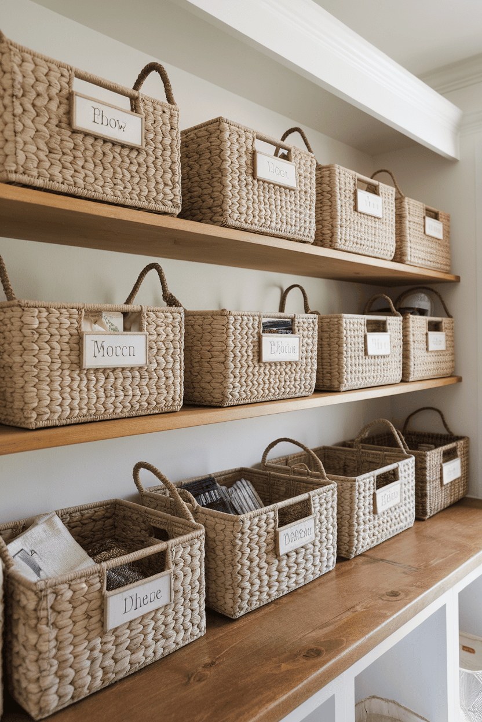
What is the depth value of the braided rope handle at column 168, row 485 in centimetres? 130 cm.
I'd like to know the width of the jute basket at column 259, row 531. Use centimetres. 26 cm.
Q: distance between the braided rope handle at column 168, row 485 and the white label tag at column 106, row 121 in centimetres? 61 cm.
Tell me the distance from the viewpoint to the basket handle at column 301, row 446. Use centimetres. 157 cm.
